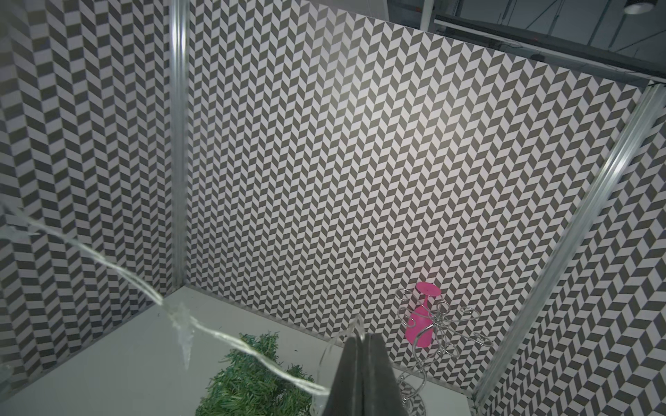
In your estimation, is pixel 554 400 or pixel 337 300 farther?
pixel 337 300

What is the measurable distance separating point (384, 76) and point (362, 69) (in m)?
0.059

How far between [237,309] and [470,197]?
873 millimetres

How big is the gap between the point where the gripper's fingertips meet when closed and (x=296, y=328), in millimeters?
851

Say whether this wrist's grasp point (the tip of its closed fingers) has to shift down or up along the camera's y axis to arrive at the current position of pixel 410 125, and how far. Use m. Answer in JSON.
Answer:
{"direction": "up", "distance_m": 0.259}

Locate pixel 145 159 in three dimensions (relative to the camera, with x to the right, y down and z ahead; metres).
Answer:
(-0.576, -0.144, 0.698)

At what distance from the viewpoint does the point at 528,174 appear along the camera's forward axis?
578 mm

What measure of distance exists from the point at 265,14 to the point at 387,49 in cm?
34.0

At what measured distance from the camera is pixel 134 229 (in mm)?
723

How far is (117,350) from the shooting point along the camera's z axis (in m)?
0.644

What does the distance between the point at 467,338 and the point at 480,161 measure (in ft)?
1.628

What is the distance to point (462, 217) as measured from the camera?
637 mm

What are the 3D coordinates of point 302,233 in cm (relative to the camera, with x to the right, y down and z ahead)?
(-11.1, 6.8, 75.5)

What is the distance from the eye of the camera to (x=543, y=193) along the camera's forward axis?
581mm

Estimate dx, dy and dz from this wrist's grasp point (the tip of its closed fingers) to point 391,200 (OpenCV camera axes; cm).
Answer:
(15.5, -8.0, 57.2)

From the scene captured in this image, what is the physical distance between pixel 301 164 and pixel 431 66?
0.412 m

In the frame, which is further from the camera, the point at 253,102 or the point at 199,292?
the point at 199,292

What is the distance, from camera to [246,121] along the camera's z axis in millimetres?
706

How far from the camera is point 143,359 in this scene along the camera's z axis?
644 millimetres

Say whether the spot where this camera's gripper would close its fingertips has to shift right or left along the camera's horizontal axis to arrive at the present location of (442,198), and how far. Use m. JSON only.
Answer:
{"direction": "right", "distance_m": 0.287}

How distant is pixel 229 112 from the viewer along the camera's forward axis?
710 millimetres

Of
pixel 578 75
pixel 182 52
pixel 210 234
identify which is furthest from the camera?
pixel 210 234

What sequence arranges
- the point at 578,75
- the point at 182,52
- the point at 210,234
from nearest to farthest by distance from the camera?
the point at 578,75 → the point at 182,52 → the point at 210,234

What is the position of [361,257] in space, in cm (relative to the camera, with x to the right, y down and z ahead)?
(7.9, 13.5, 72.9)

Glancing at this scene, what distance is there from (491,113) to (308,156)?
18.85 inches

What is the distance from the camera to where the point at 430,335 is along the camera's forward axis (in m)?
0.731
